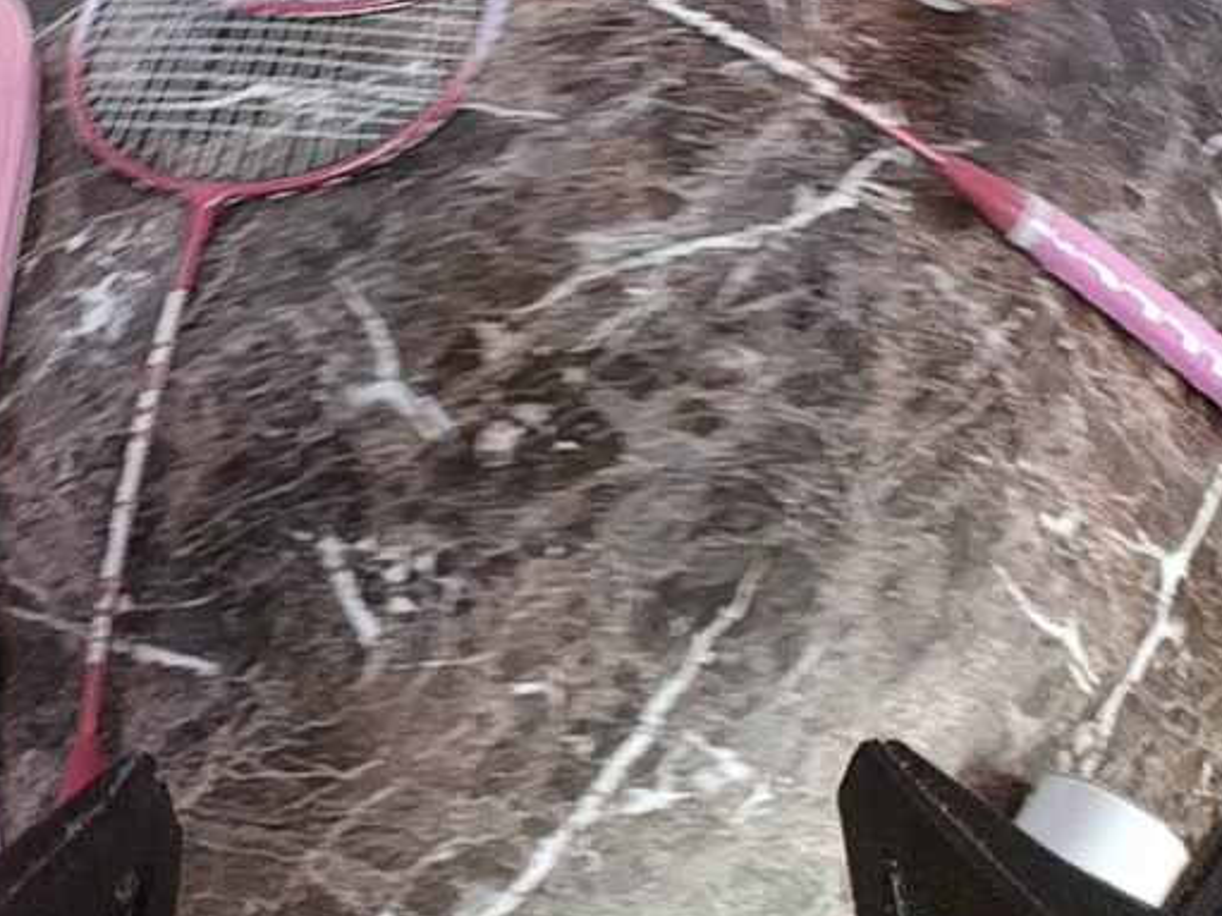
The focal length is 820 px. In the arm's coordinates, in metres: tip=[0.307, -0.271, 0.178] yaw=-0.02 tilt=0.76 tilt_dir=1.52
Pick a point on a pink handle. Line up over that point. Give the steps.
Pink handle: at (1074, 254)
Where the gripper would land: (493, 712)
Gap right in the image ≈ 0.241 m
Gap up in the image ≈ 0.156 m
Image right, in the arm's axes = (cos(yaw), sin(yaw)) = (cos(-0.02), sin(-0.02)) = (1.000, -0.020)
Image up, in the arm's axes = (-sin(yaw), cos(yaw)) = (0.020, 1.000)
Move = gap right × image right + gap up × image up = 0.241 × (1.000, -0.020) + 0.156 × (0.020, 1.000) = (0.244, 0.151) m
New position = tip + move = (0.307, -0.271) + (0.244, 0.151) = (0.551, -0.120) m
Length of the move = √(0.244² + 0.151²) = 0.287 m
Lined up to begin with (within 0.02 m)? 0.287 ≥ 0.02, so no
